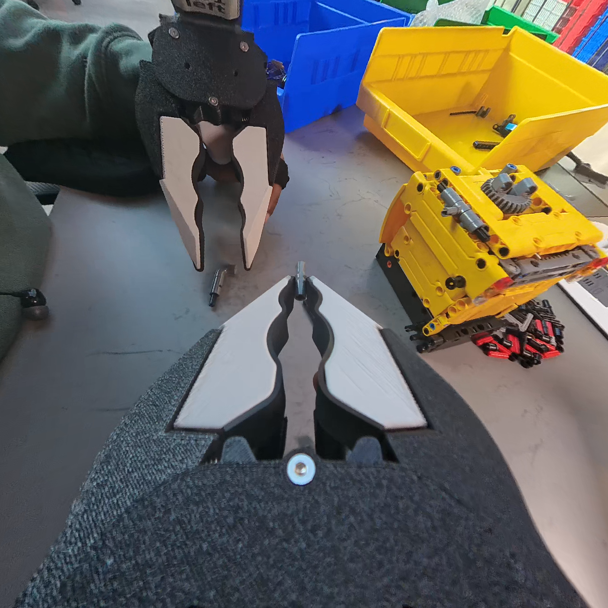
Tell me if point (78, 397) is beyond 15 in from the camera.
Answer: No
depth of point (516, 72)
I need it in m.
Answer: 0.414 m
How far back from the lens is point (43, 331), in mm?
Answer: 177 mm
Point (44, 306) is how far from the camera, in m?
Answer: 0.181 m
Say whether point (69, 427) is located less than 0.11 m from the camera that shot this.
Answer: No
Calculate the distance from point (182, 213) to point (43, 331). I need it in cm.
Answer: 12.6 cm
